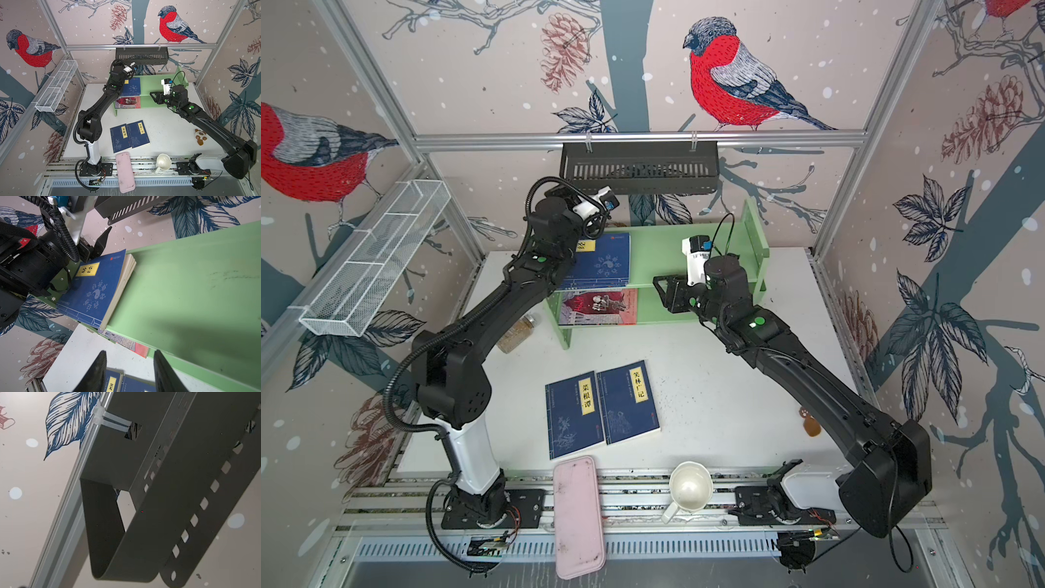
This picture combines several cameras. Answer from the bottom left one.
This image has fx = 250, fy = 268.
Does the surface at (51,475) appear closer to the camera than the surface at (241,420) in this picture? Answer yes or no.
no
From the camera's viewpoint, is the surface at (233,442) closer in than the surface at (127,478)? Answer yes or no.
yes
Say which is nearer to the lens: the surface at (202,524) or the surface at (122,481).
the surface at (202,524)
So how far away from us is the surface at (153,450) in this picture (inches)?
9.9 in
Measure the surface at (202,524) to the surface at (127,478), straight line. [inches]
4.8 in
